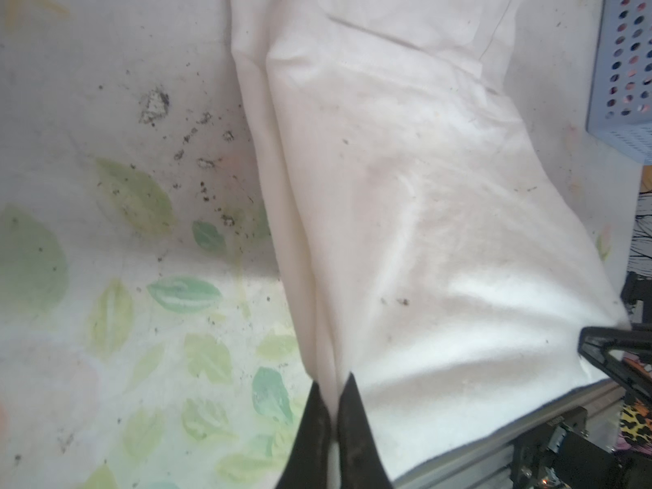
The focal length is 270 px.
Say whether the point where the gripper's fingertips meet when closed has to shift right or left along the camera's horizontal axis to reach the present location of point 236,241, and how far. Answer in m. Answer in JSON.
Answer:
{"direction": "left", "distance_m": 0.057}

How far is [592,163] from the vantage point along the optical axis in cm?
38.0

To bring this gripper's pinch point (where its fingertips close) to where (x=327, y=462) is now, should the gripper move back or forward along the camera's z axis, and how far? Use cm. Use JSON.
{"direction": "back", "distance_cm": 3.3}

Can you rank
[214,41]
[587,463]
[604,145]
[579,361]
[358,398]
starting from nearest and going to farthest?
[358,398]
[214,41]
[579,361]
[587,463]
[604,145]

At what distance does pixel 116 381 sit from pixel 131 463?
1.82 inches

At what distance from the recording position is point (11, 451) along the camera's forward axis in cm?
13.6

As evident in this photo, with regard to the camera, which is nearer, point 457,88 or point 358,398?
point 358,398

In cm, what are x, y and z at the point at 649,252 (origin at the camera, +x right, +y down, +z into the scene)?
(64.8, 1.5, 52.9)

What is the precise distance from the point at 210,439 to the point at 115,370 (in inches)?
2.76

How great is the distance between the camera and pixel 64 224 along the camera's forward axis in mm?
134

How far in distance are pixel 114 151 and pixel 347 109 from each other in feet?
0.397

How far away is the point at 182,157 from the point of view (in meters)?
0.152

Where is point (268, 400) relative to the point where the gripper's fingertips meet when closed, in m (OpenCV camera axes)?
(-0.041, 0.051, 0.096)

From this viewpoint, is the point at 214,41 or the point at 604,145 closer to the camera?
the point at 214,41

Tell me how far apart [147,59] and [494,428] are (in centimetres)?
24.7

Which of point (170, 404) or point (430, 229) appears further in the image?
point (170, 404)

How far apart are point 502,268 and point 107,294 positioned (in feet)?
0.679

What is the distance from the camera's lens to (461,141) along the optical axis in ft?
0.567

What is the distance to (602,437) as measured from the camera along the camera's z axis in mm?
505

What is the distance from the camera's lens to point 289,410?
0.655 feet

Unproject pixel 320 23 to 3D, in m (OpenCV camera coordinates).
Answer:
(-0.003, -0.116, 0.150)

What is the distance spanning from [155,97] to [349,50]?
0.107 metres

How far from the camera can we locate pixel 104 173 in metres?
0.138

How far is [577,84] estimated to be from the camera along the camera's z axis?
33.8cm

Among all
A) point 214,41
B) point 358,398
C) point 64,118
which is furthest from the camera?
point 214,41

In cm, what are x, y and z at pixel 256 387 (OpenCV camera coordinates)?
(-4.6, 8.8, 18.6)

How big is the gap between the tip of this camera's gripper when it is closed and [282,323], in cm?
9.9
